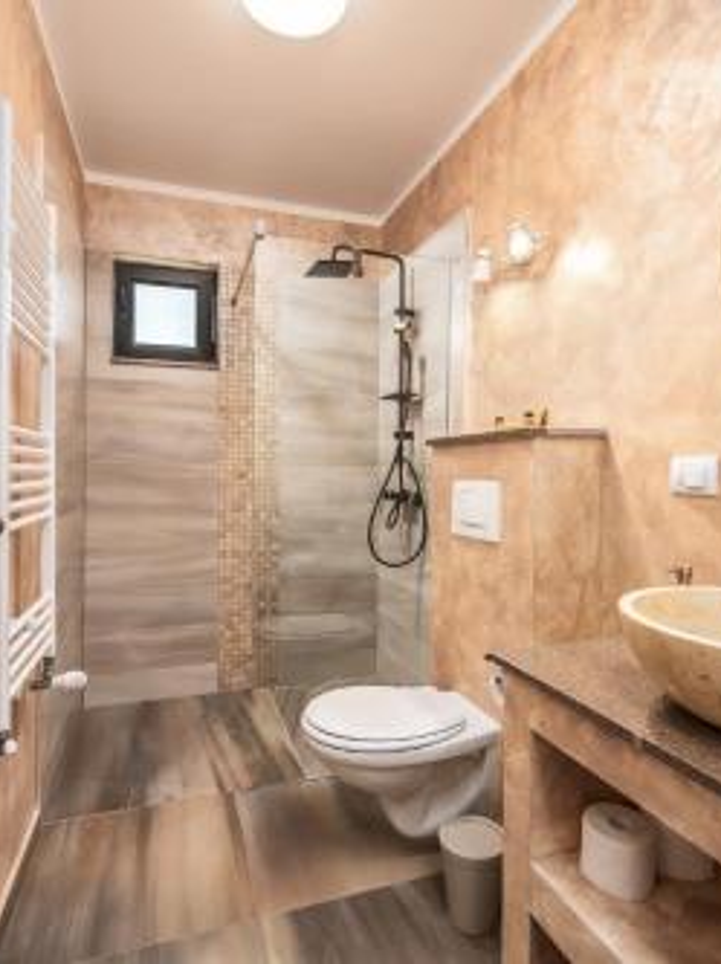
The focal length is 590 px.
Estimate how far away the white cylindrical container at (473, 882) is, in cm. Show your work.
Edge pixels: (469, 814), (469, 936)
Actual span ≈ 30.7 cm
Span in pixels = 936 − 814 = 122 px
Distance from the camera = focal length × actual span ÷ span in pixels = 590 × 30.7 ÷ 122 = 148.5 cm
